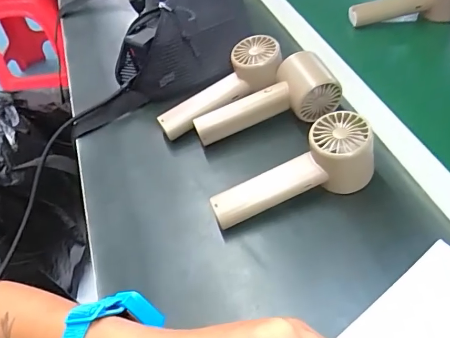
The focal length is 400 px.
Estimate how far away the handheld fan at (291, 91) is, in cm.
44.0
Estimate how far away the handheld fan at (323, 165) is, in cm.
36.9
